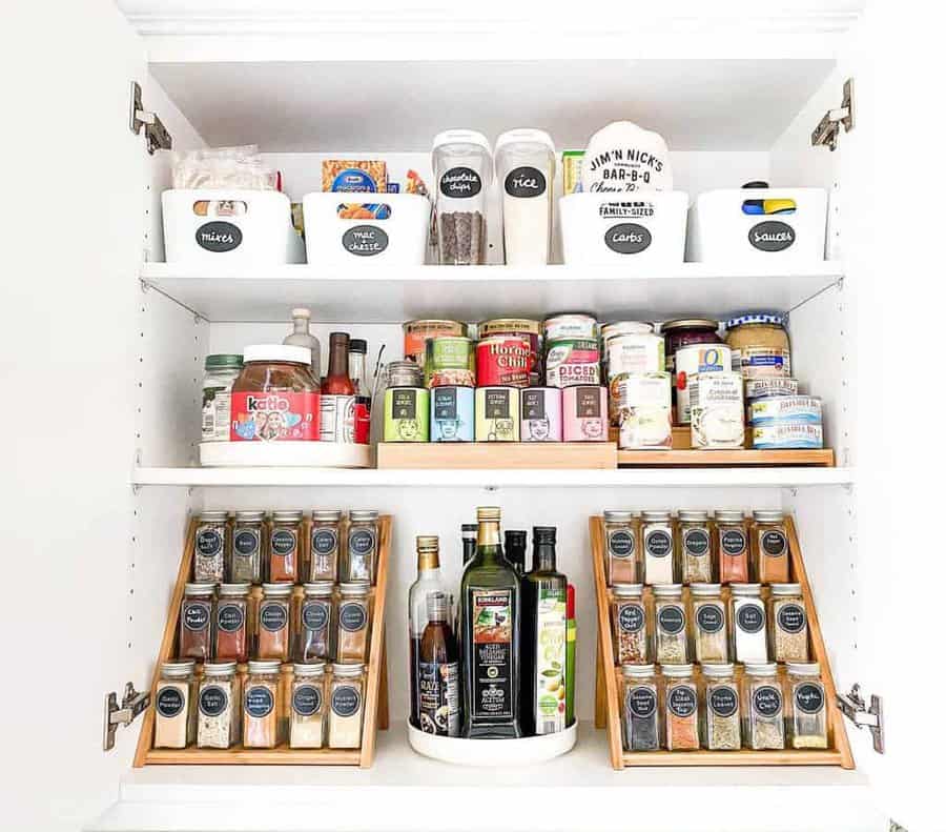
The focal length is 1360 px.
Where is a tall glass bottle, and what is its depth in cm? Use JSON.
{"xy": [490, 635], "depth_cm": 175.5}
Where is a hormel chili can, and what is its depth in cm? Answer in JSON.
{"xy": [504, 362], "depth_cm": 178.2}
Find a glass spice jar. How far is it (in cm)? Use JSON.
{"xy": [805, 706], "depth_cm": 174.3}
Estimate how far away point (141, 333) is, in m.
1.735
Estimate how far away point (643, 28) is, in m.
1.714
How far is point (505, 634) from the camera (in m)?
1.756
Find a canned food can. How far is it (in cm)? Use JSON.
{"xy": [695, 366], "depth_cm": 178.6}
